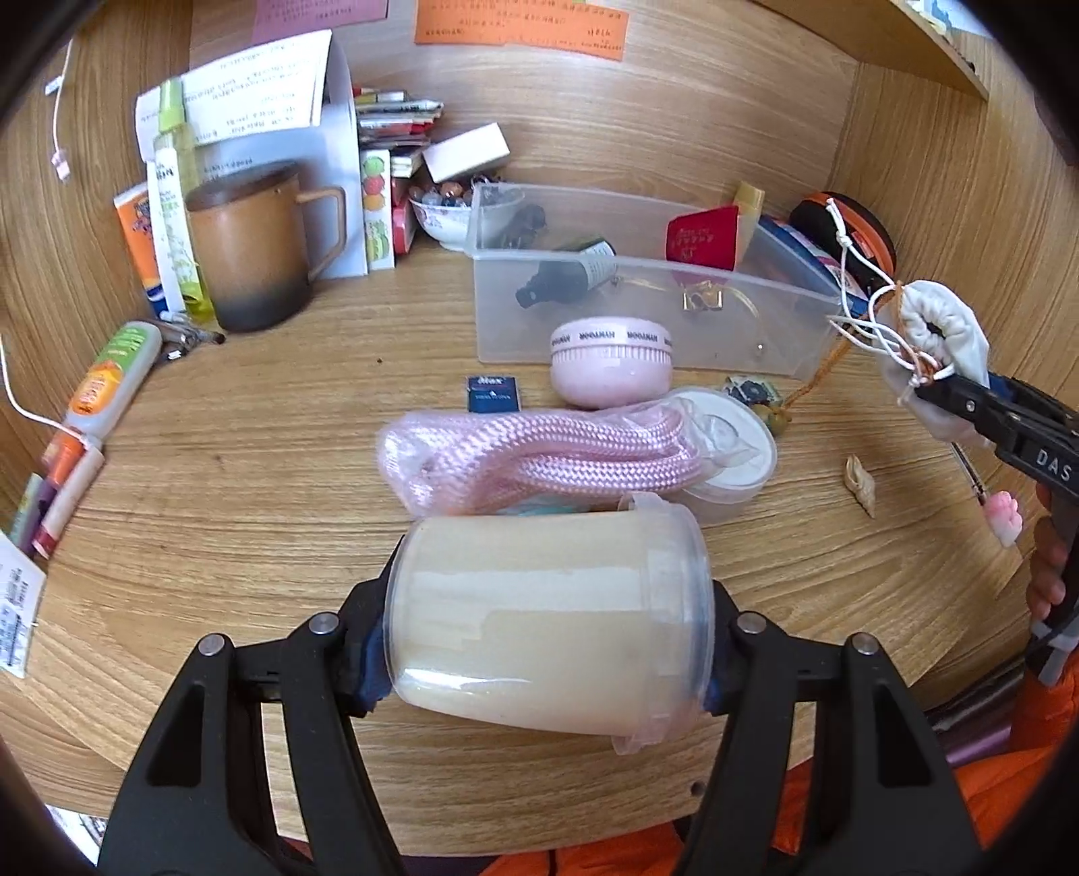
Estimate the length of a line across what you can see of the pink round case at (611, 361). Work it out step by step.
True span ≈ 5.6 cm
Edge pixels: (550, 365), (671, 359)
Apparent span = √((671 - 550)² + (365 - 359)²) = 121 px
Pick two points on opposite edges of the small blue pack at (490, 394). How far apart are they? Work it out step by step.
True span ≈ 2.7 cm
Edge pixels: (467, 395), (518, 393)
Apparent span = √((518 - 467)² + (395 - 393)²) = 51 px
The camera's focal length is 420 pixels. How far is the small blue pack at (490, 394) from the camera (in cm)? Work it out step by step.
Distance = focal length × true span / apparent span = 420 × 2.7 / 51 = 22.2 cm
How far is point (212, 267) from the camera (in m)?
0.199
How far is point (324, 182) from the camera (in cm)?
24.4
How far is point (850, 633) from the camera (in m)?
0.138
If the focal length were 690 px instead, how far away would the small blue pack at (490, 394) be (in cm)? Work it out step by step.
Distance = focal length × true span / apparent span = 690 × 2.7 / 51 = 36.5 cm
